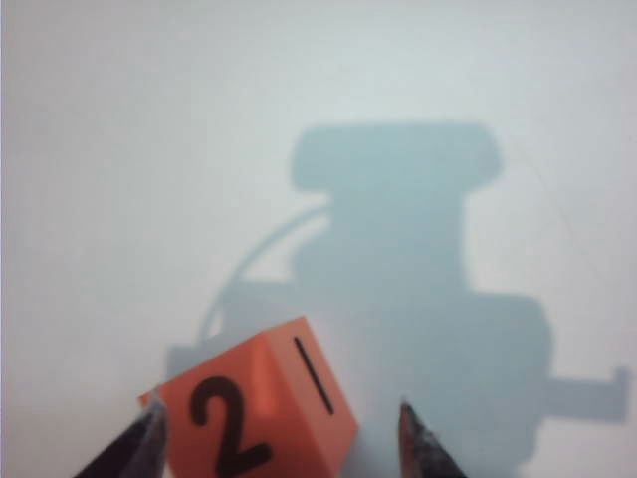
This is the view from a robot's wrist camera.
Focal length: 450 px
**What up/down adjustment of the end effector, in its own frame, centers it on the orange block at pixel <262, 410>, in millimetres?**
Down: 40 millimetres

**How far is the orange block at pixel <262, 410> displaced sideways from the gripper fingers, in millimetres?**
Left: 11 millimetres

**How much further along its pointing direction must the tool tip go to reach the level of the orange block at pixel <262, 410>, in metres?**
Approx. 0.032 metres

